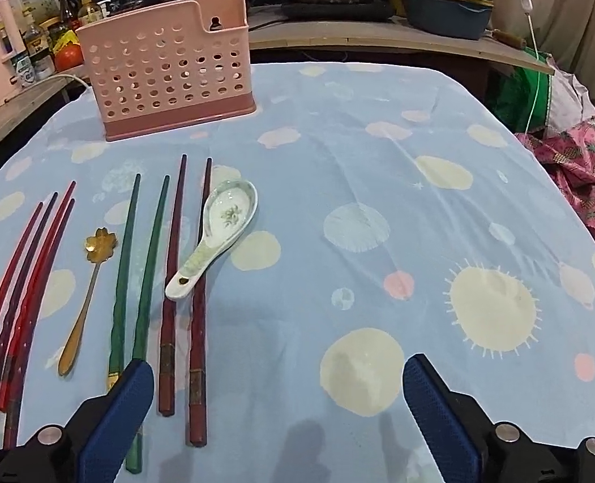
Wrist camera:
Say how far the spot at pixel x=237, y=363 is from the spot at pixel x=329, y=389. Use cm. 4.9 cm
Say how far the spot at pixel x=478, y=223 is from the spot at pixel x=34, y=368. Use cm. 32.5 cm
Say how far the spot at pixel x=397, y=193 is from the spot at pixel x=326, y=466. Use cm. 20.1 cm
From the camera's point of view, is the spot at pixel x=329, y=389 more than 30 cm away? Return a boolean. False
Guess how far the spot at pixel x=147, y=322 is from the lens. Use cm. 18.9 cm
